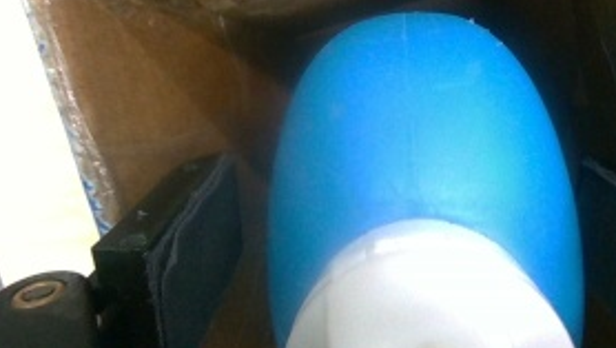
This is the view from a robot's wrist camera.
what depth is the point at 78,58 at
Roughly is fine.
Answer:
0.09 metres
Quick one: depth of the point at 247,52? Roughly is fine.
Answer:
0.16 metres
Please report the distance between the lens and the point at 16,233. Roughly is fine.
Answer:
0.31 metres
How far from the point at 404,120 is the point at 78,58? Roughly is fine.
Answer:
0.06 metres
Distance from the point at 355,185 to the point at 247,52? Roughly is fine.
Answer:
0.10 metres
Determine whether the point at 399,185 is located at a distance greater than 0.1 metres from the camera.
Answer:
no
